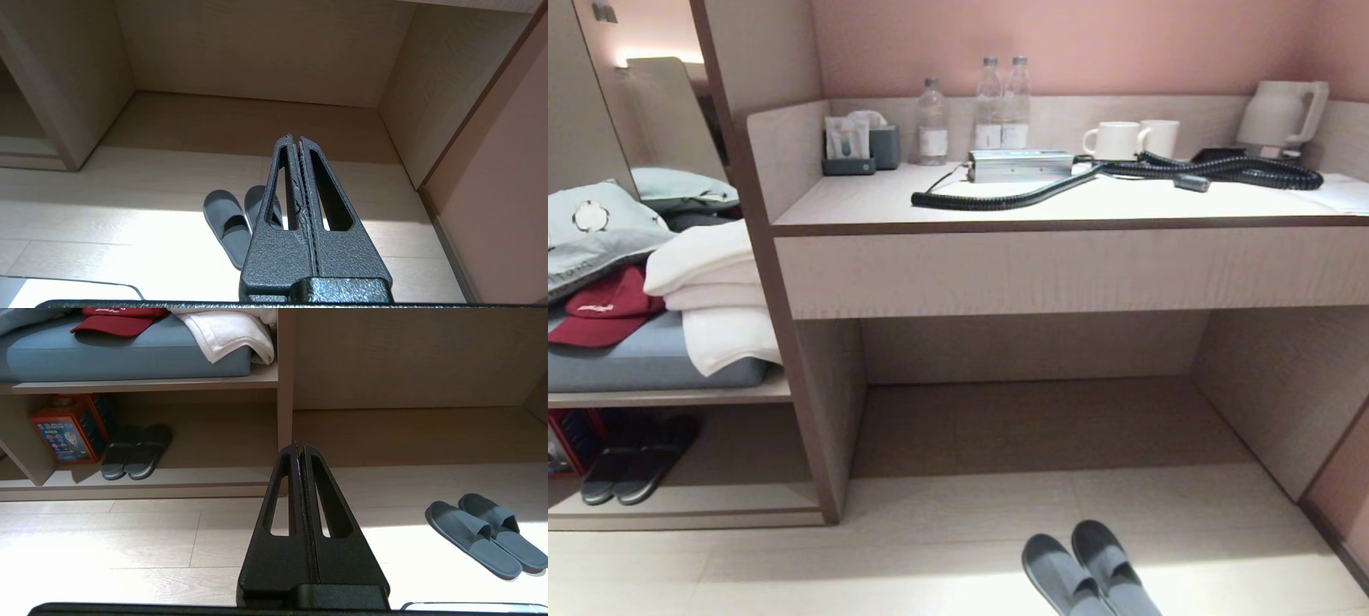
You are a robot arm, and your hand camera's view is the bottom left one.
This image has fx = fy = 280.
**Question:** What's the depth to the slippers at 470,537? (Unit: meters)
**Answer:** 0.789

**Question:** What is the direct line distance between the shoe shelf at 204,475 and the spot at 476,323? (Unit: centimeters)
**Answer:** 120.1

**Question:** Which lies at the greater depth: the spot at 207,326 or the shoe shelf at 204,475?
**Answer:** shoe shelf at 204,475

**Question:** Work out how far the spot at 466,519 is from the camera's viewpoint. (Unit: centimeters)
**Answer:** 81.0

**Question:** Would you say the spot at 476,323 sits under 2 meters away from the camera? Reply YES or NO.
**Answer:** YES

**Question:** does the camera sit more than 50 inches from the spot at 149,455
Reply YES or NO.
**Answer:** NO

